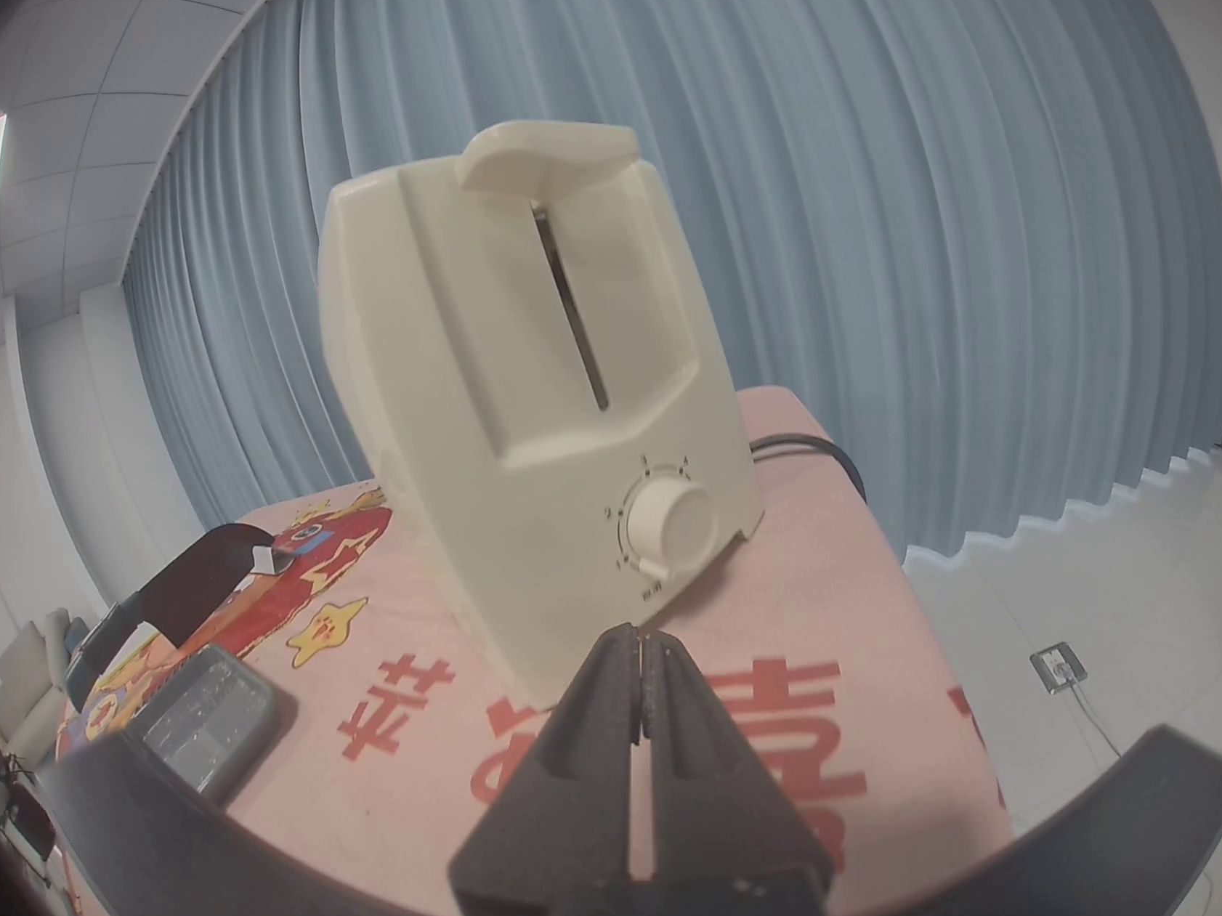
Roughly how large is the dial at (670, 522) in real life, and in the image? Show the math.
True span ≈ 3.0 cm
Endpoints: (669, 475), (672, 578)
Span in the image = √((672 − 669)² + (578 − 475)²) = 103 px
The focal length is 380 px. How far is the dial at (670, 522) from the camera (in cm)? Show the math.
Depth = focal length × true span ÷ span in the image = 380 × 3.0 ÷ 103 = 11.1 cm
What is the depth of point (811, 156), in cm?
60.0
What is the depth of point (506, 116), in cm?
67.5
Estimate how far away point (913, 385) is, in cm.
77.6
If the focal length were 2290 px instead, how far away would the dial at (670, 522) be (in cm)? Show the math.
Depth = focal length × true span ÷ span in the image = 2290 × 3.0 ÷ 103 = 66.7 cm
